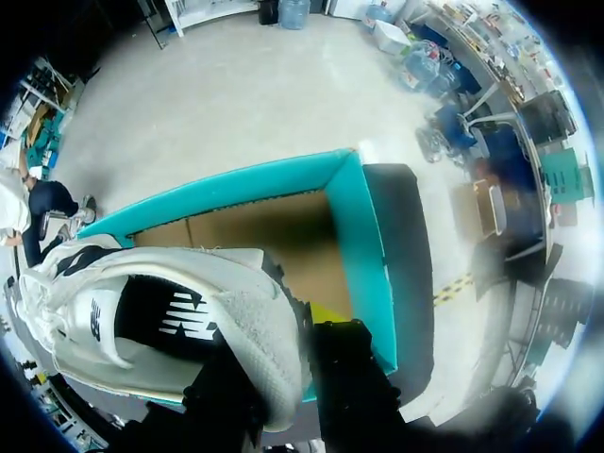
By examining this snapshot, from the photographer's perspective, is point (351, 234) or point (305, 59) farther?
point (305, 59)

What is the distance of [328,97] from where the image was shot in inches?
44.20

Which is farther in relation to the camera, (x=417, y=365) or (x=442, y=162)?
(x=442, y=162)

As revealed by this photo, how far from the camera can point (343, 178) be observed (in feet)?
0.818

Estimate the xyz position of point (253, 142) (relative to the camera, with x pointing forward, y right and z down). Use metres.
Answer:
(1.061, -0.242, -0.497)

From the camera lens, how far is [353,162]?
207 millimetres

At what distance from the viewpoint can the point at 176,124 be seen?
1037 mm

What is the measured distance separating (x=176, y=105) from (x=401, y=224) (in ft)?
5.068

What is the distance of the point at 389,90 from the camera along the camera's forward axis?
46.67 inches

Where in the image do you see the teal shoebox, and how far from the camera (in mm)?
(363, 237), 235 mm

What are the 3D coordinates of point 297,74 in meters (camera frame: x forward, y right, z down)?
(1.114, 0.018, -1.110)

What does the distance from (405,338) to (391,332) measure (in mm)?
239

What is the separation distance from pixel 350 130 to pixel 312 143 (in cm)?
28.0

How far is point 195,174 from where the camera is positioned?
986 mm

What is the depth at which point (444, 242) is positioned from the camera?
1.182 m

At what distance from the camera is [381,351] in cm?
22.7

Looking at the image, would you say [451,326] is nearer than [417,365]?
No

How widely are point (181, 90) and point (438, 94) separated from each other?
7.278ft
